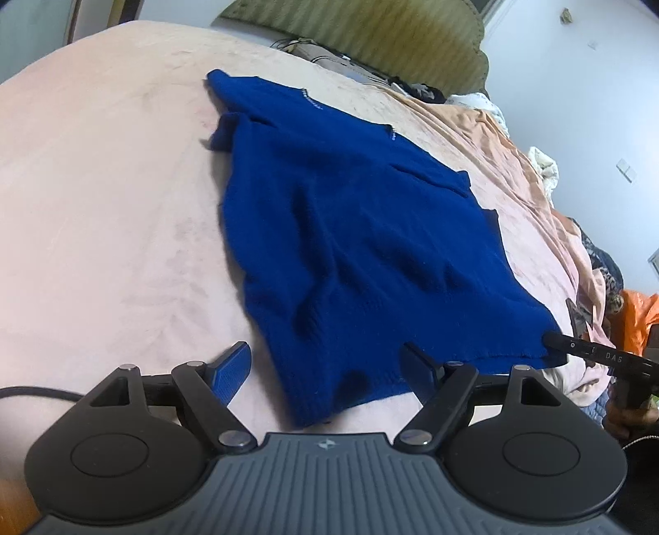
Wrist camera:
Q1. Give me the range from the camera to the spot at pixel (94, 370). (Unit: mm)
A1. Close to 107mm.

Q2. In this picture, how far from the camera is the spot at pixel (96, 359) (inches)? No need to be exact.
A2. Depth: 4in.

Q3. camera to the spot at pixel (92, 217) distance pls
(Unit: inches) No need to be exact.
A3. 6in from the camera.

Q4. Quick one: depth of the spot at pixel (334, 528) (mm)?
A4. 36mm or so.

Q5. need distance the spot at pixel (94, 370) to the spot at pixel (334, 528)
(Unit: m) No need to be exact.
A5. About 0.13m, straight-line.

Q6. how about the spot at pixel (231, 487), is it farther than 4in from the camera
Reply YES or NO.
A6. NO

